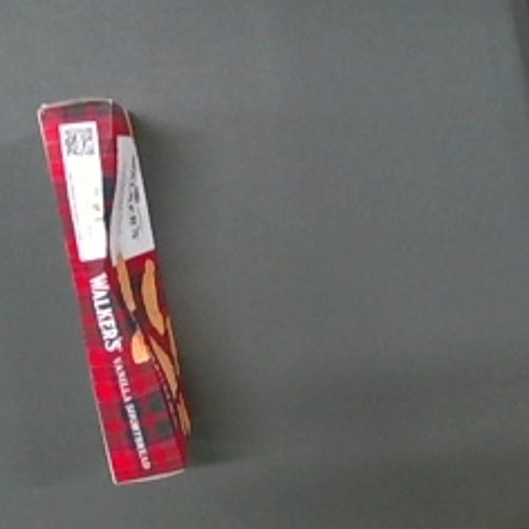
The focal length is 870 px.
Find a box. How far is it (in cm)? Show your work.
Pixel: (90, 140)
Opposite edges: (81, 102), (157, 475)
Size in pixels = √((157 - 81)² + (475 - 102)²) = 381 px
Physical size ≈ 20.8 cm
Depth = focal length × physical size / size in pixels = 870 × 20.8 / 381 = 47.5 cm
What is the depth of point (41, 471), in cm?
58.8
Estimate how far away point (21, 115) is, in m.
0.56
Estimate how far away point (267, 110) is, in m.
0.55
